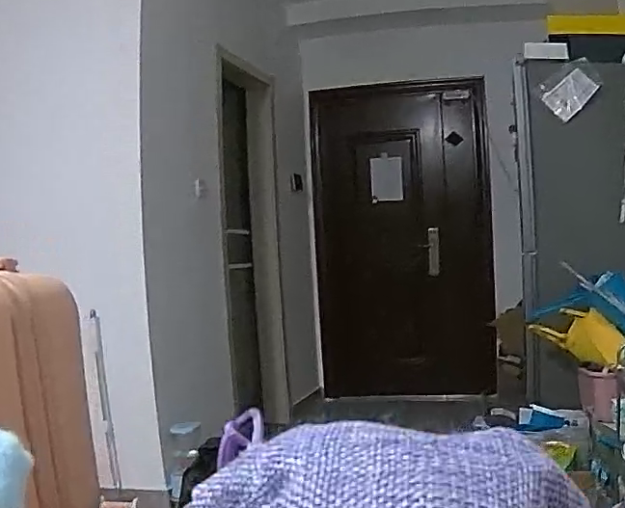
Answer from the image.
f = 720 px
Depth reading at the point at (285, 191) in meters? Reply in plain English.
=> The point at (285, 191) sits about 4.44 metres away.
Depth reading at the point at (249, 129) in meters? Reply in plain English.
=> The point at (249, 129) sits about 4.27 metres away.
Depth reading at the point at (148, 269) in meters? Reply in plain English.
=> The point at (148, 269) sits about 2.83 metres away.
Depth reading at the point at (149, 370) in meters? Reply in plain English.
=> The point at (149, 370) sits about 2.80 metres away.
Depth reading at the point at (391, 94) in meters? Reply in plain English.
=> The point at (391, 94) sits about 4.76 metres away.
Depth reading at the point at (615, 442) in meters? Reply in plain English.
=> The point at (615, 442) sits about 2.03 metres away.
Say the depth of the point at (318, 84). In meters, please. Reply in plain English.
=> Around 4.86 metres.
